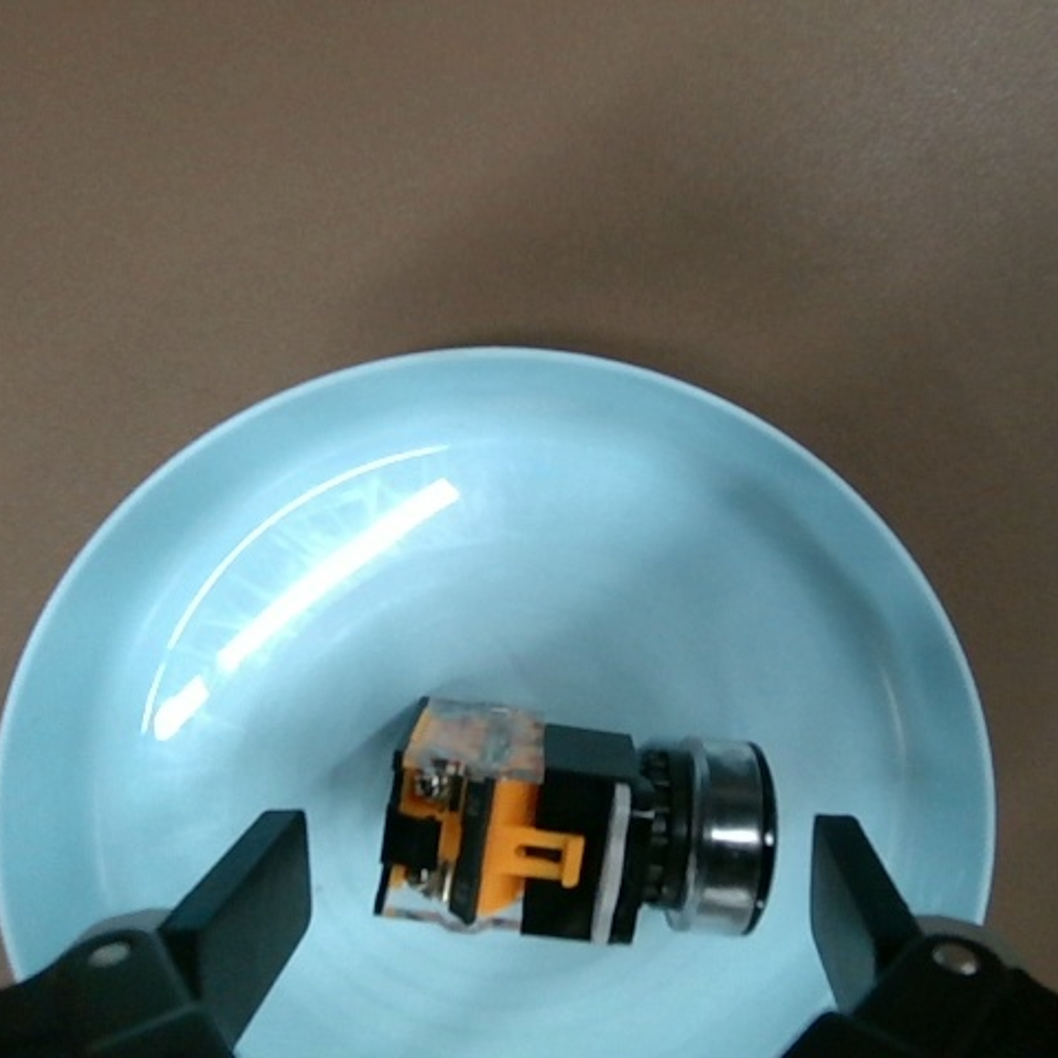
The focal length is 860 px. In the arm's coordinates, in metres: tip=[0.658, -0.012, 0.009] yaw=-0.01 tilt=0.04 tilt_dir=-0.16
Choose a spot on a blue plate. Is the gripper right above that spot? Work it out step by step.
Blue plate: at (190, 662)
Where the gripper would land: (559, 861)
Gap right in the image ≈ -0.068 m
Gap up in the image ≈ 0.039 m
Image right, in the arm's axes = (cos(yaw), sin(yaw)) = (cos(-0.01), sin(-0.01)) = (1.000, -0.010)
Image up, in the arm's axes = (-sin(yaw), cos(yaw)) = (0.010, 1.000)
Move = gap right × image right + gap up × image up = -0.068 × (1.000, -0.010) + 0.039 × (0.010, 1.000) = (-0.068, 0.040) m
New position = tip + move = (0.658, -0.012) + (-0.068, 0.040) = (0.590, 0.028) m
Distance to move = √((-0.068)² + 0.040²) = 0.079 m
Lined up (within 0.02 m)? 0.079 ≥ 0.02, so no
